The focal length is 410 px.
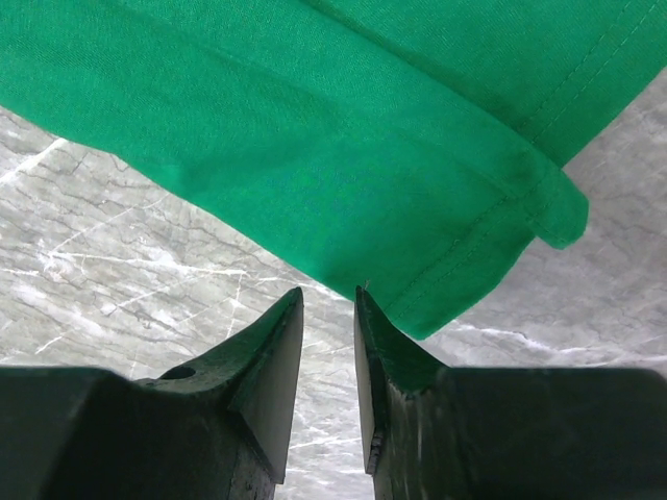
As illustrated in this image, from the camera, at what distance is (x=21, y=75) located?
0.132 m

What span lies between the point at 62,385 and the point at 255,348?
59 mm

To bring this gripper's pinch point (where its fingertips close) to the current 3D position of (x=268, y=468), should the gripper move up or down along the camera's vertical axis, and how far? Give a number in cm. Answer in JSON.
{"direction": "down", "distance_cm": 3.0}

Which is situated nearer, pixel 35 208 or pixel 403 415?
pixel 403 415

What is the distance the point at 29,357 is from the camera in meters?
0.247

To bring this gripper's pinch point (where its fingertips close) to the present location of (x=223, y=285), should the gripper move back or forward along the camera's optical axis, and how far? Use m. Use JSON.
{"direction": "forward", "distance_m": 0.043}

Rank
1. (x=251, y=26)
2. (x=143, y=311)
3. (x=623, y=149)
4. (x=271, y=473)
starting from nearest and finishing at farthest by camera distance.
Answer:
(x=271, y=473)
(x=251, y=26)
(x=623, y=149)
(x=143, y=311)

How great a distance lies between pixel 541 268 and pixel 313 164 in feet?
0.339

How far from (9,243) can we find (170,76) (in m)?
0.127

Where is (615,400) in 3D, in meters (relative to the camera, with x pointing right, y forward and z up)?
(0.022, 0.032, -0.012)

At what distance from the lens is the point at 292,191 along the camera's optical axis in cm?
15.2

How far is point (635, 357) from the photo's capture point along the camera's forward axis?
197 millimetres

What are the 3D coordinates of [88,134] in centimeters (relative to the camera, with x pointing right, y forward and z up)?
(-8.7, 13.9, 3.9)

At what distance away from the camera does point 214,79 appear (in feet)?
0.425

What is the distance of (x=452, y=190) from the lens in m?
0.144

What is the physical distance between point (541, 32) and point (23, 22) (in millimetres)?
154

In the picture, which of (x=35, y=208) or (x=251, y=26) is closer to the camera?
(x=251, y=26)

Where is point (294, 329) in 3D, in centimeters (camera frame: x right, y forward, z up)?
(-1.5, 12.9, -2.6)

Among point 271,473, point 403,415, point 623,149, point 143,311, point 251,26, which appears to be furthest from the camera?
point 143,311

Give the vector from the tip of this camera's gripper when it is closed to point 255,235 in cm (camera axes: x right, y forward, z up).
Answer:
(-2.9, 1.4, 2.3)

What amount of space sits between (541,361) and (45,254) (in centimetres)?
24.7

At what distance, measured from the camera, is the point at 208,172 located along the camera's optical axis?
5.77 inches

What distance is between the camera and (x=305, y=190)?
0.496 feet

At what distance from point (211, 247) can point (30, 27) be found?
9.5 cm

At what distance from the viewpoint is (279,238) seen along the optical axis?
162mm

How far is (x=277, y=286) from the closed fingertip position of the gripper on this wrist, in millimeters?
47

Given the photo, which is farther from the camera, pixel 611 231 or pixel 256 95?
pixel 611 231
